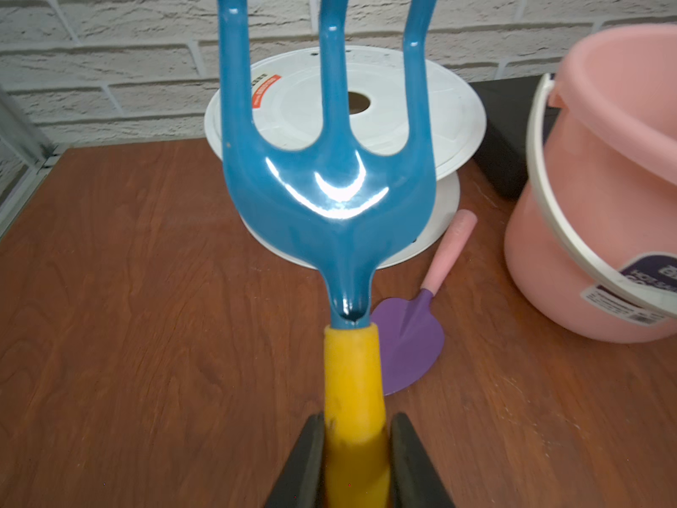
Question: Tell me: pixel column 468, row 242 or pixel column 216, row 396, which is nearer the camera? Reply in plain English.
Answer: Of pixel column 216, row 396 and pixel column 468, row 242, the one nearer the lens is pixel column 216, row 396.

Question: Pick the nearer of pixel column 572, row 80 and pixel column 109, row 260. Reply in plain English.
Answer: Out of pixel column 572, row 80 and pixel column 109, row 260, closest to the camera is pixel column 572, row 80.

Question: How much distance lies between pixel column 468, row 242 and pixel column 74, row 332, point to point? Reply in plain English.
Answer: Pixel column 468, row 242 and pixel column 74, row 332 sit about 416 millimeters from each other.

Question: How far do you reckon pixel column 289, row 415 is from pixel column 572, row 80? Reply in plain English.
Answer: The distance of pixel column 289, row 415 from pixel column 572, row 80 is about 298 millimeters.

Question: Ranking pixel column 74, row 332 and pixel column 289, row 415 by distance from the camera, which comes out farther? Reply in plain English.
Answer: Ranking pixel column 74, row 332 and pixel column 289, row 415 by depth, the farther comes out as pixel column 74, row 332.

